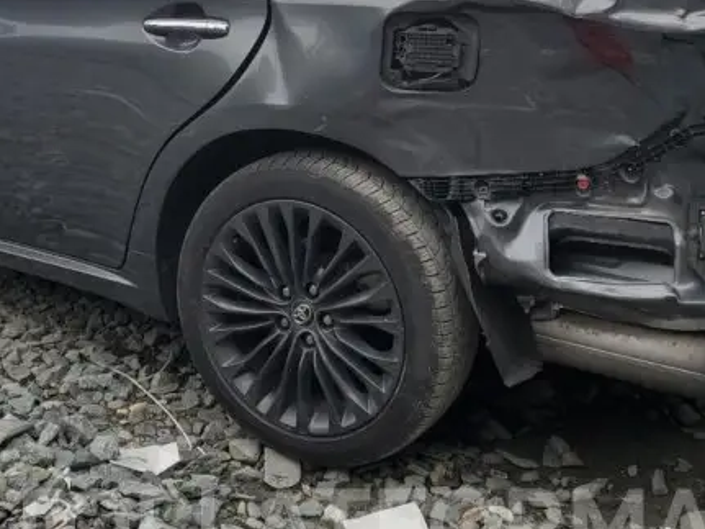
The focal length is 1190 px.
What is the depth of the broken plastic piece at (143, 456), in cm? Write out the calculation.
Opposite edges: (114, 463), (181, 453)
Actual span ≈ 16.5 cm
Span in the image = √((181 - 114)² + (463 - 453)²) = 68 px
Depth = focal length × actual span / span in the image = 1190 × 16.5 / 68 = 288.8 cm
